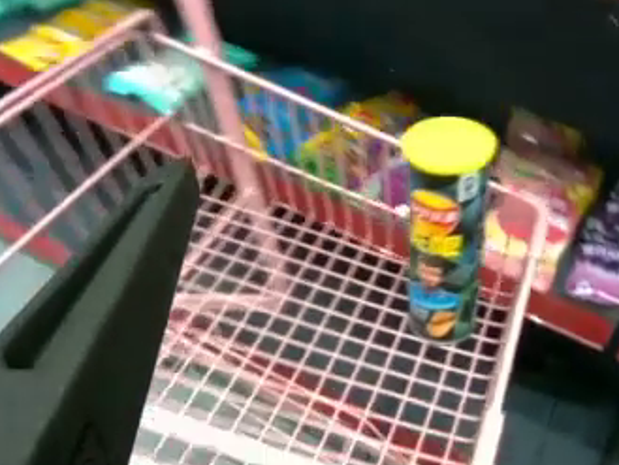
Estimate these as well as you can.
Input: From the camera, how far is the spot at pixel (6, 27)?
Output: The range from the camera to the spot at pixel (6, 27) is 110.0 cm.
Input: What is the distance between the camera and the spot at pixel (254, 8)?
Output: From the viewpoint of this photo, the spot at pixel (254, 8) is 105.9 cm away.
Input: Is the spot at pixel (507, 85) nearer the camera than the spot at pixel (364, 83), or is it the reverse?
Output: Between the spot at pixel (507, 85) and the spot at pixel (364, 83), the lens is nearest to the spot at pixel (507, 85).
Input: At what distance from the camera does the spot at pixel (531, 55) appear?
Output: The spot at pixel (531, 55) lies at roughly 84.7 cm from the camera.
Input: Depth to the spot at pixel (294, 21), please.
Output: Looking through the camera, the spot at pixel (294, 21) is about 103.2 cm away.
